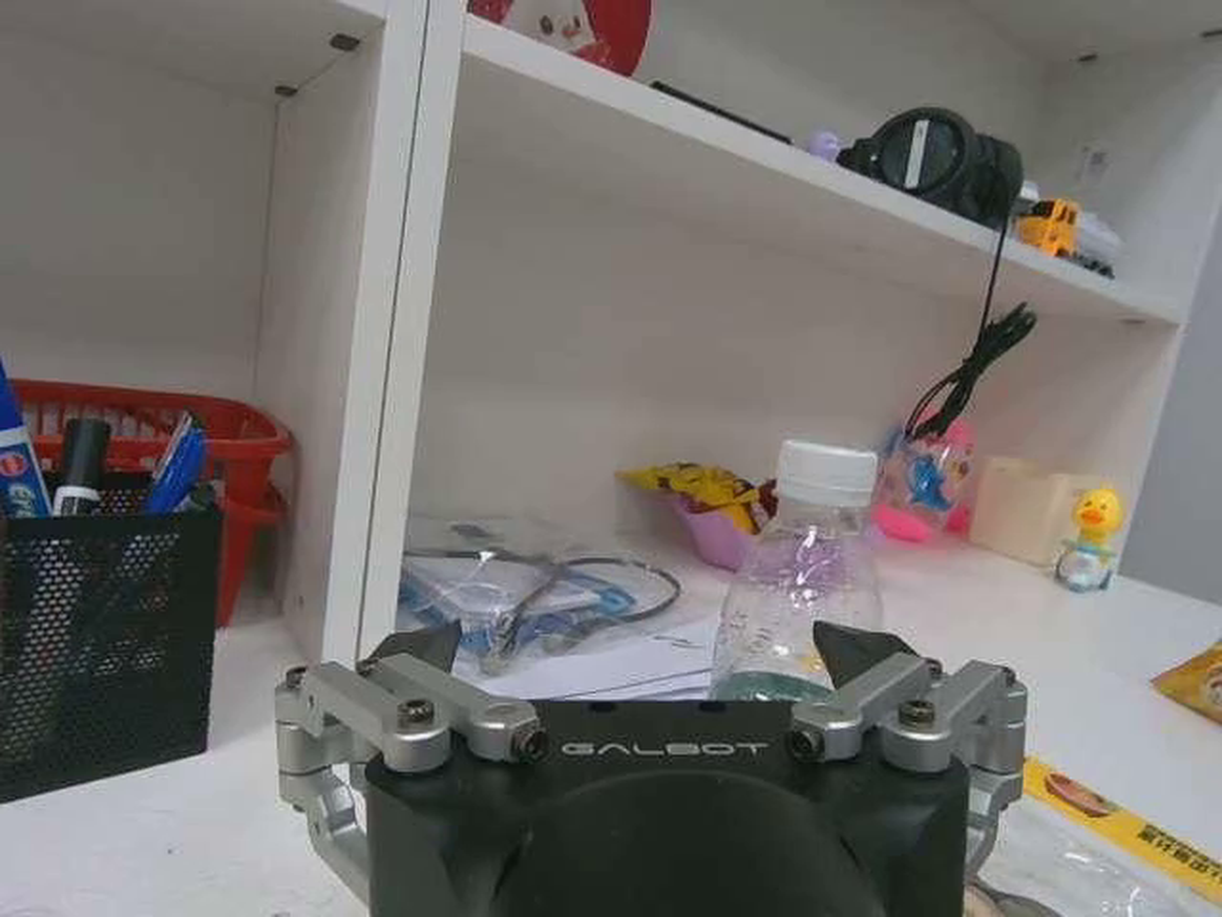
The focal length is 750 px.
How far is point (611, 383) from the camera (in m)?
0.757
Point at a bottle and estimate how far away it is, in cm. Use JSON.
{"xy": [808, 568], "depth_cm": 24.9}
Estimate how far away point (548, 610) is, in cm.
47.0
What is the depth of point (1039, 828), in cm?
36.0
